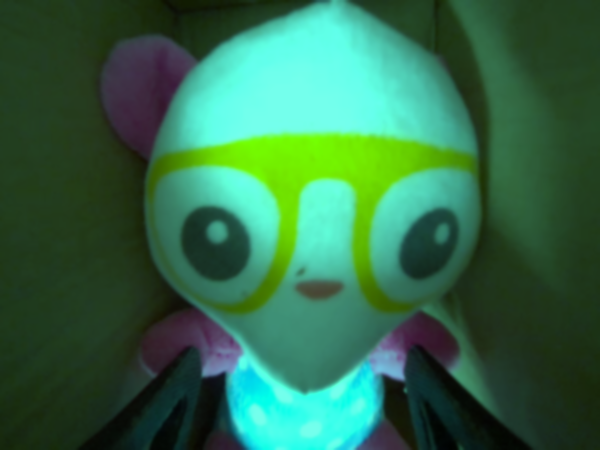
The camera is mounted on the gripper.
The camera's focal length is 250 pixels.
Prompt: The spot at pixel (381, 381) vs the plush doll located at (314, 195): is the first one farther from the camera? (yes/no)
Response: yes

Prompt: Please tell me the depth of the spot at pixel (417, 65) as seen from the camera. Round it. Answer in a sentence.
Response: Looking through the camera, the spot at pixel (417, 65) is about 3 inches away.

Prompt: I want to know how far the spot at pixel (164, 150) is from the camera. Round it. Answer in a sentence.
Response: The spot at pixel (164, 150) has a depth from the camera of 3 inches.

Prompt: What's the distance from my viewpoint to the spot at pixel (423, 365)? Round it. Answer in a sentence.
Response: In camera coordinates, the spot at pixel (423, 365) has a depth of 3 inches.

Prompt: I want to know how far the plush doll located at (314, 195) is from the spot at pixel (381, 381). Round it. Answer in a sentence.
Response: The distance from the plush doll located at (314, 195) to the spot at pixel (381, 381) is 3 inches.

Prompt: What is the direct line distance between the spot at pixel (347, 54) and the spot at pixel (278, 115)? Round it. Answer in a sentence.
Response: The real-world distance between the spot at pixel (347, 54) and the spot at pixel (278, 115) is approximately 1 inch.

